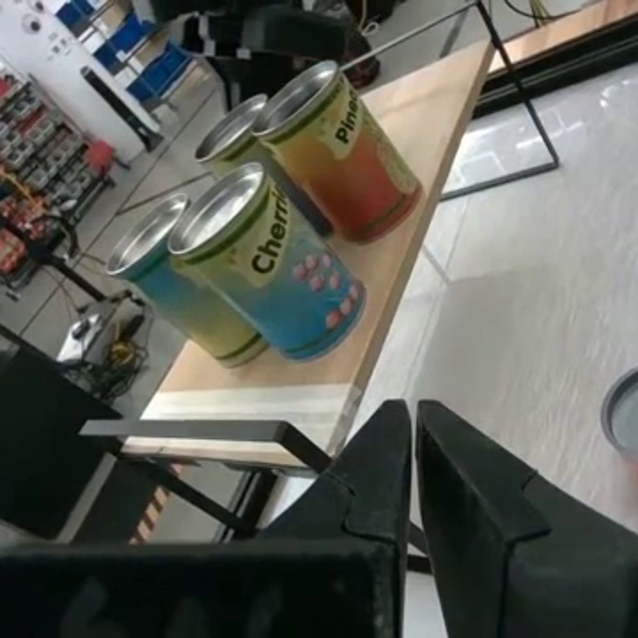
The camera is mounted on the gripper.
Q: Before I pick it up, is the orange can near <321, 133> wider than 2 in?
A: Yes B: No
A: A: Yes
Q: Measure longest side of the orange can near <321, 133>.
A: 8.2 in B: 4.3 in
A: B: 4.3 in
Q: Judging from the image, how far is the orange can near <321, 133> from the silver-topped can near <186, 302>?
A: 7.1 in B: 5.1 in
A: B: 5.1 in
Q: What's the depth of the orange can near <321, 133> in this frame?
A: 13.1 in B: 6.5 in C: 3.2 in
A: A: 13.1 in
